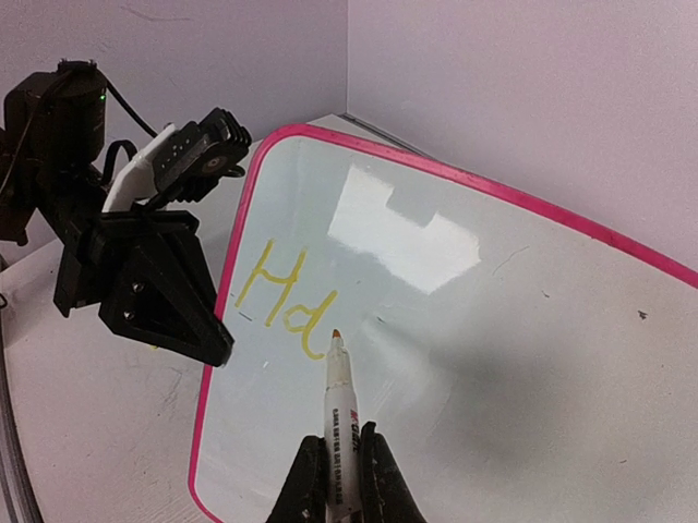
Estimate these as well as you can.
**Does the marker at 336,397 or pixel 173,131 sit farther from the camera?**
Pixel 173,131, I'd say.

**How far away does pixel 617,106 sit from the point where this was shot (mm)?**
Maybe 348 mm.

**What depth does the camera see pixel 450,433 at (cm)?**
Depth: 15.1 cm.

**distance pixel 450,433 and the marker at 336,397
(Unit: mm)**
That's roughly 77 mm.

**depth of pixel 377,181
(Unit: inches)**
That's 6.0 in.

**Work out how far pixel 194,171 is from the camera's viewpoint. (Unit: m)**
Somewhere near 0.185 m.

